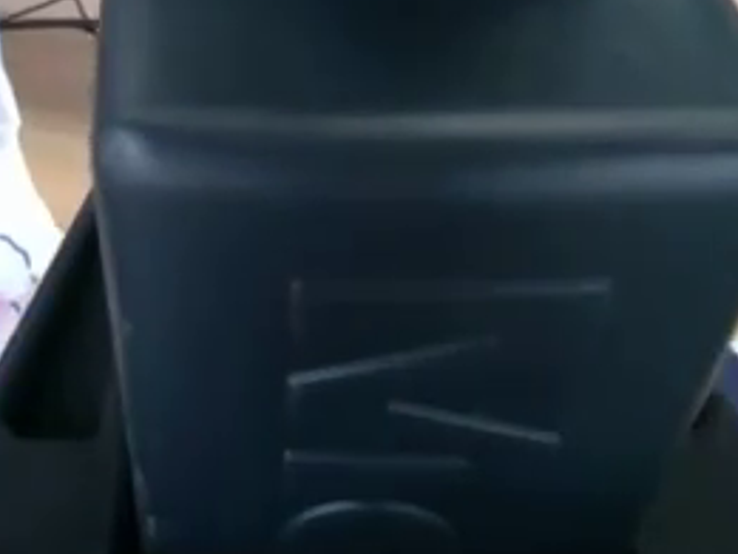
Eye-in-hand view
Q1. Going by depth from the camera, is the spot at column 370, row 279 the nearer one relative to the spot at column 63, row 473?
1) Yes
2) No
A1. 1

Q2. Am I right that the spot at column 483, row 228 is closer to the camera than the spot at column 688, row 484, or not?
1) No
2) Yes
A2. 2

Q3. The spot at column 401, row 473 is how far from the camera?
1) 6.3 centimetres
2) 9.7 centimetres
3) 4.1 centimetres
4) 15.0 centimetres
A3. 1

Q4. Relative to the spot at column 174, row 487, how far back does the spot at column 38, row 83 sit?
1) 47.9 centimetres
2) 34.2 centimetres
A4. 1

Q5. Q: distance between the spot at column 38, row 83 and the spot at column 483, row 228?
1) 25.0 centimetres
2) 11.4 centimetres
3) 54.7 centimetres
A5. 3

